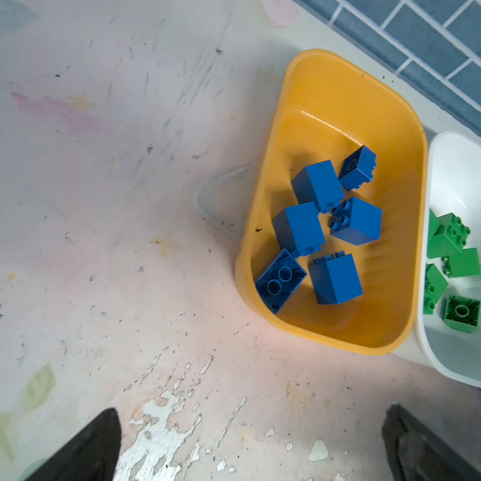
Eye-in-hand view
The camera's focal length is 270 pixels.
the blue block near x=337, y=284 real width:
4.3 centimeters
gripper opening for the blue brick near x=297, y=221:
4.2 centimeters
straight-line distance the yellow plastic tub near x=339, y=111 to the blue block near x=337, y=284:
18.4 centimeters
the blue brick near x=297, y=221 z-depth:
24.8 centimeters
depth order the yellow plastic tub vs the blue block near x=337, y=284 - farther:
the yellow plastic tub
